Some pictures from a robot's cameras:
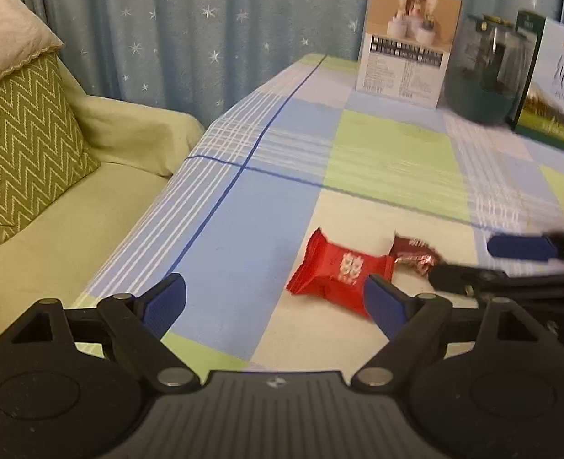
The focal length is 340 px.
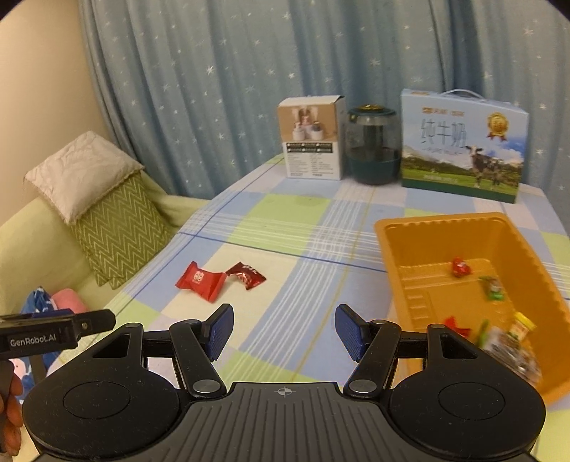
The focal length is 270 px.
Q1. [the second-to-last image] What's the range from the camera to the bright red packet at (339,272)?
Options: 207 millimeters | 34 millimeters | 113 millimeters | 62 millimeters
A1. 207 millimeters

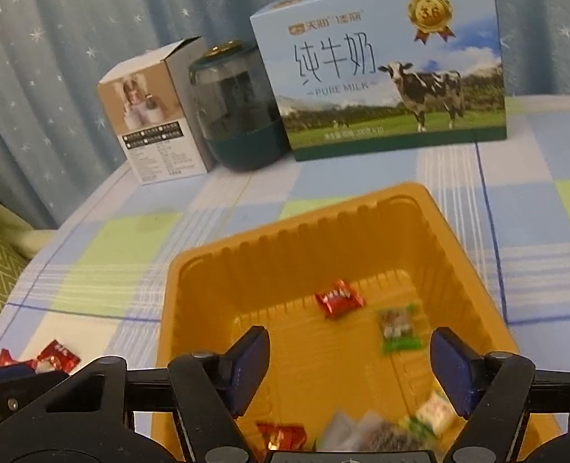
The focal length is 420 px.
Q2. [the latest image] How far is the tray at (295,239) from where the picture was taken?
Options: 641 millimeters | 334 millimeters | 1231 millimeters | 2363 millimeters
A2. 334 millimeters

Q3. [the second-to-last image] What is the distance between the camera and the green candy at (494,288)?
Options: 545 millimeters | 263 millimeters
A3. 263 millimeters

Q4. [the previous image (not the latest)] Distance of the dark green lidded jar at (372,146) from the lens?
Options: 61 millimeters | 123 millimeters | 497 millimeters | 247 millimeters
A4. 497 millimeters

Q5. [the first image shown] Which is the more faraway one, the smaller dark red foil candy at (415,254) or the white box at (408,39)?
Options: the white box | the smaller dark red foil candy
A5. the white box

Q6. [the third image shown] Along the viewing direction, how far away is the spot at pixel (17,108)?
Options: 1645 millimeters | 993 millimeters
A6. 993 millimeters

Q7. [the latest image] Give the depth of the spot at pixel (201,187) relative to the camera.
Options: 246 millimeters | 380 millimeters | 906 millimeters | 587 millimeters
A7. 587 millimeters

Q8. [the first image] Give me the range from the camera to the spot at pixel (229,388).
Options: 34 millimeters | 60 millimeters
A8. 60 millimeters

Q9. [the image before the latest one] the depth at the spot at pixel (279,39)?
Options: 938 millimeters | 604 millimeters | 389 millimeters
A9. 604 millimeters

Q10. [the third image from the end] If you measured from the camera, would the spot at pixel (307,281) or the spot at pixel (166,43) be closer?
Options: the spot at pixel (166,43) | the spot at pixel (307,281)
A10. the spot at pixel (307,281)

